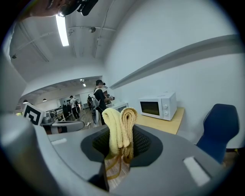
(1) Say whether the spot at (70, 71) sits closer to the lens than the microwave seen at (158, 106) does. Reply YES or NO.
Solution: NO
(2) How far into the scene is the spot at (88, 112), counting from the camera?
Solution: About 419.6 cm
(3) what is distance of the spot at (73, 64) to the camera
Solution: About 200.4 cm
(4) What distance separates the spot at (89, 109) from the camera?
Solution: About 474.6 cm
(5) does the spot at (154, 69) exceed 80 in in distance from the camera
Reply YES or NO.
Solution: NO
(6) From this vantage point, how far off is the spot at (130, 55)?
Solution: About 111.4 cm
